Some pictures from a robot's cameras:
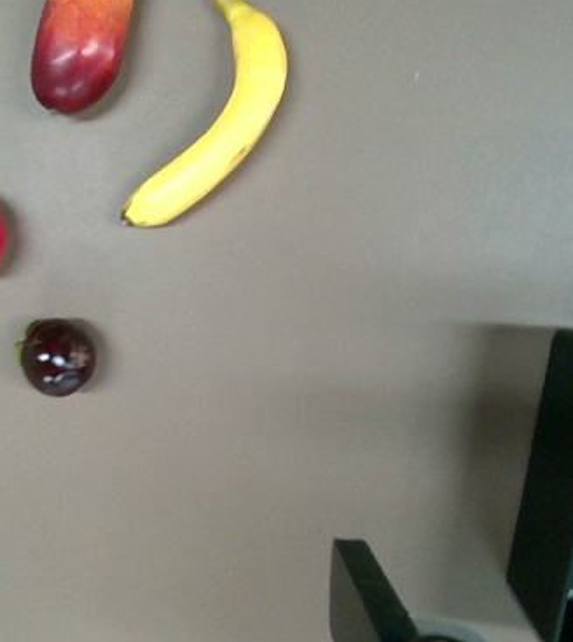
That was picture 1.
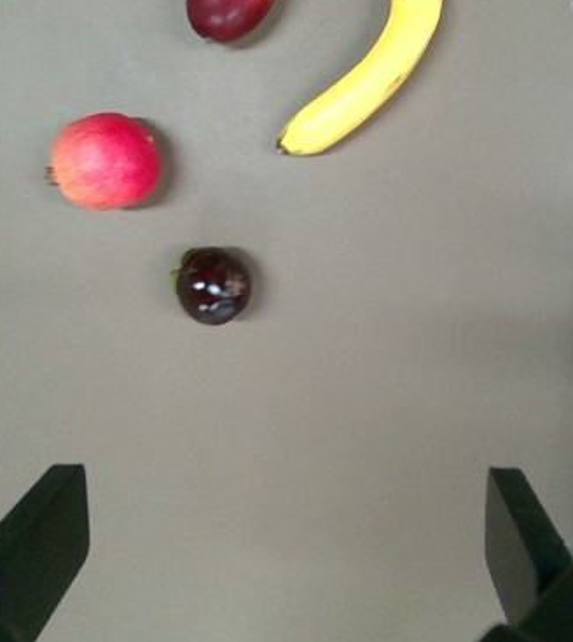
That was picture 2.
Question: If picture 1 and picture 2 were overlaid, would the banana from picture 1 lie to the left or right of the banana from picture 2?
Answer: Left

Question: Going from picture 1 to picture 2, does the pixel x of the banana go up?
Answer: Yes

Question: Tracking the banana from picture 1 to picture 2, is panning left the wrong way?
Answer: Yes

